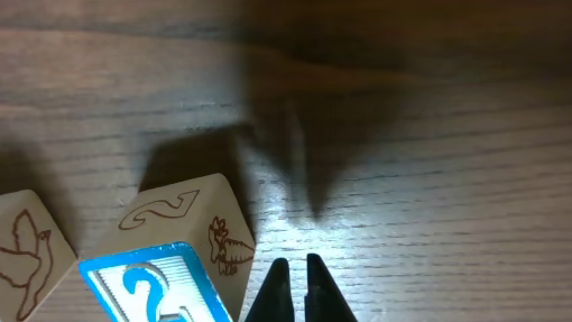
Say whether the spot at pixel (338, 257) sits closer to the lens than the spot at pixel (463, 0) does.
no

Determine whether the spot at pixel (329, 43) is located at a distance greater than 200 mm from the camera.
no

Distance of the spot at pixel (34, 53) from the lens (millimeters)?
93 mm

